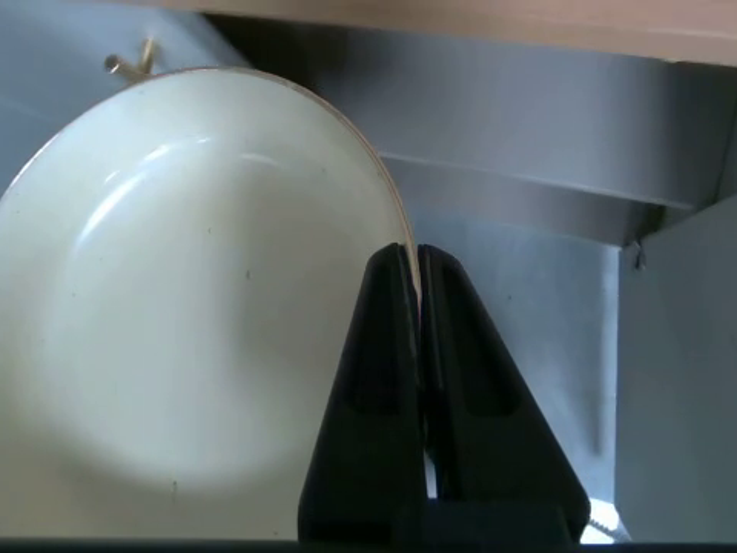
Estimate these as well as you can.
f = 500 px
What distance is point x=286, y=200 from the camera at?

16.5 centimetres.

Let me check the distance from point x=493, y=135 to point x=226, y=286.

43.0 centimetres.

Depth comparison between point x=102, y=158 and point x=493, y=135: which is farther?

Point x=493, y=135.

How far do you reckon point x=280, y=171 is from point x=392, y=86?

43.6 centimetres.

What's the range from the camera to point x=392, y=86?

56.0 centimetres.

